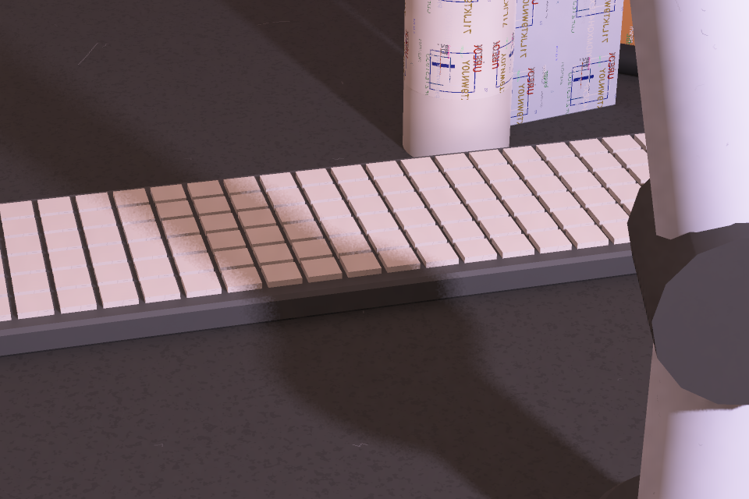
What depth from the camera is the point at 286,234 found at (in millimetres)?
832

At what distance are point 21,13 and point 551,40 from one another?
378mm

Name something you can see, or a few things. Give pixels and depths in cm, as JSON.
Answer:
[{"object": "keyboard", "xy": [314, 242], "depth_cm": 82.2}]

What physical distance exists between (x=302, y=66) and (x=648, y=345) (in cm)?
36.9

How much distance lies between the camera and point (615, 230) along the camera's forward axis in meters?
0.83

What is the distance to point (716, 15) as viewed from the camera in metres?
0.48

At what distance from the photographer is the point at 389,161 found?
910 mm

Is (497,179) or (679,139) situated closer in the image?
(679,139)

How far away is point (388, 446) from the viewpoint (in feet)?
2.30

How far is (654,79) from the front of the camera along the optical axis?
50.6 cm

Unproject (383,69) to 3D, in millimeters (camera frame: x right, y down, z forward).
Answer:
(6, -111, 1058)

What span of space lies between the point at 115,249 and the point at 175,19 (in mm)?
351

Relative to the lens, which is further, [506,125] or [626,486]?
[506,125]

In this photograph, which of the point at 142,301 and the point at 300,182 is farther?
the point at 300,182

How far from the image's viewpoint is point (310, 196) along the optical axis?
86.6cm

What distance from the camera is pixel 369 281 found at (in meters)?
0.80

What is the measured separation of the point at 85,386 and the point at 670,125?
1.079 feet

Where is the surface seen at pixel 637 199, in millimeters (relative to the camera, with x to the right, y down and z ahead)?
(88, -17, 573)
